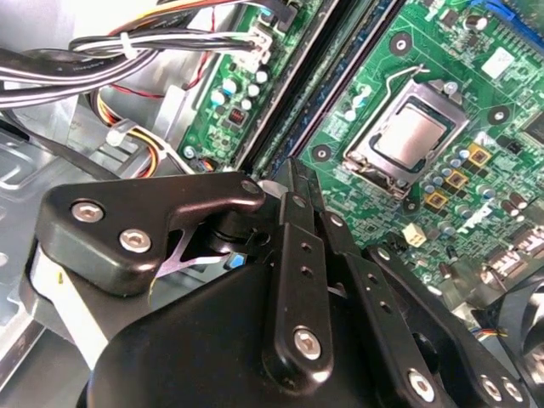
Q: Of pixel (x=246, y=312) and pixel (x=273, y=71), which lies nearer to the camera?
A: pixel (x=246, y=312)
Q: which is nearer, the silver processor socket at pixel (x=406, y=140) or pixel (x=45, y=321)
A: pixel (x=45, y=321)
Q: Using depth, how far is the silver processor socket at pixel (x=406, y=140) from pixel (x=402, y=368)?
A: 16.1 cm
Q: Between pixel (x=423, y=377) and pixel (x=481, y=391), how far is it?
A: 2.2 cm
